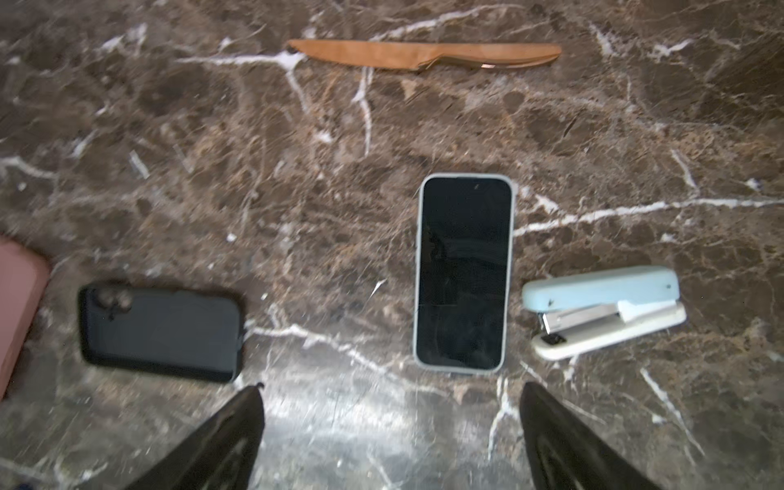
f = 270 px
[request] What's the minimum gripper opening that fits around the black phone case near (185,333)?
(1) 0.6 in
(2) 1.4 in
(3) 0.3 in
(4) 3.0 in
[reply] (4) 3.0 in
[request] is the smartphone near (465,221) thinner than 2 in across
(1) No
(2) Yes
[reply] (1) No
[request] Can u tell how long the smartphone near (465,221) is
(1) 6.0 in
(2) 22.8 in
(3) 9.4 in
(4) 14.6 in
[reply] (1) 6.0 in
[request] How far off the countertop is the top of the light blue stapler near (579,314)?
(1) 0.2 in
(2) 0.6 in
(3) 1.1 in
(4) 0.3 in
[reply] (3) 1.1 in
